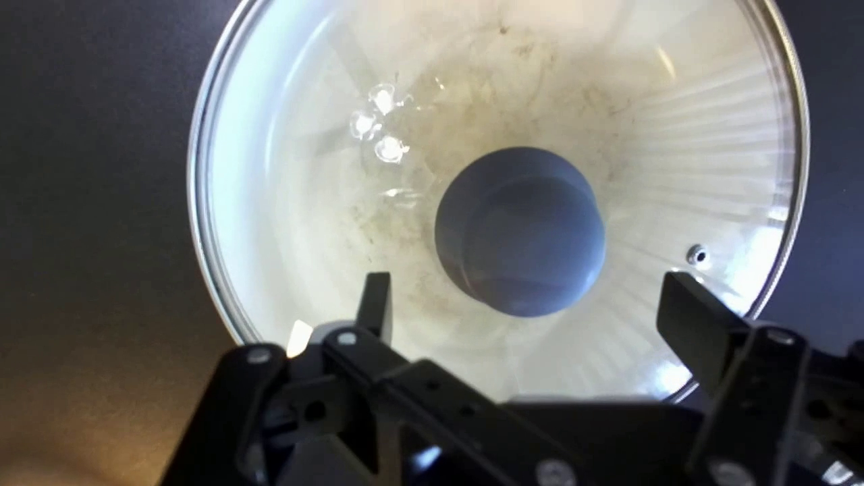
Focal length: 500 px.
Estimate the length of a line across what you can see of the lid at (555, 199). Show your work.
Real span ≈ 26.2 cm
Endpoints: (190, 199), (802, 199)
Apparent span = 802 - 190 = 612 px
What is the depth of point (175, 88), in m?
0.259
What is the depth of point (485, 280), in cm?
17.7
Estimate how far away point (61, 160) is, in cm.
26.8
